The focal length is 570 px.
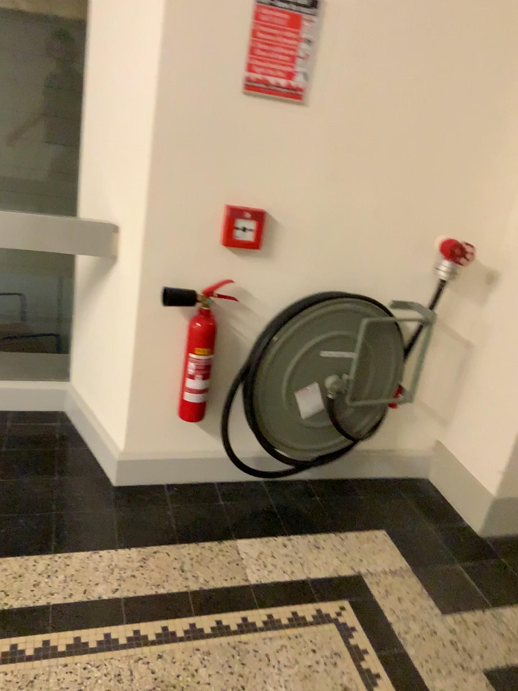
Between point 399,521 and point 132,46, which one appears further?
point 399,521

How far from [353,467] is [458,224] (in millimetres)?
1109

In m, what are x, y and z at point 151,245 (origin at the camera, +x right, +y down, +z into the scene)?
(-0.36, -0.33, 1.91)

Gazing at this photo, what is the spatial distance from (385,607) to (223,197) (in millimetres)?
1442

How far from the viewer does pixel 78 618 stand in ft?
5.32

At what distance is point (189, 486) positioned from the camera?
2.25m

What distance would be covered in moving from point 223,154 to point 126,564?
135cm

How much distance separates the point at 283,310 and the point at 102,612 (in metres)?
1.12

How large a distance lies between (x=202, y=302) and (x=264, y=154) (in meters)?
0.54

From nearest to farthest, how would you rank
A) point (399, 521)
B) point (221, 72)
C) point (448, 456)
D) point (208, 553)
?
point (221, 72) < point (208, 553) < point (399, 521) < point (448, 456)

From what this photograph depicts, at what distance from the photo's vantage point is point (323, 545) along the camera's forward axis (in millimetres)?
2072

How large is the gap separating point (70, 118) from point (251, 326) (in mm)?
1066

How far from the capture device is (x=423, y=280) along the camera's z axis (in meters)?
2.25

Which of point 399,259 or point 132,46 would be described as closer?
point 132,46

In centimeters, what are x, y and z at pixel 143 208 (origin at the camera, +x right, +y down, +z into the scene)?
(-38, -44, 185)

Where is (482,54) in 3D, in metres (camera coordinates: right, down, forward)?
(0.77, -1.00, 1.97)

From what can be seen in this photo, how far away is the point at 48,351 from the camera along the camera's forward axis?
108 inches

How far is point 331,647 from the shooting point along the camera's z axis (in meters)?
1.66

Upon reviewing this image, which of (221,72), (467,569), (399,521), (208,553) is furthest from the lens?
(399,521)

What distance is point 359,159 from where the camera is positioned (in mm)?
1994

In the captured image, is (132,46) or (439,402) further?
(439,402)

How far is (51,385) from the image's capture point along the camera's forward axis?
8.57 feet

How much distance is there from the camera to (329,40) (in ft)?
5.93
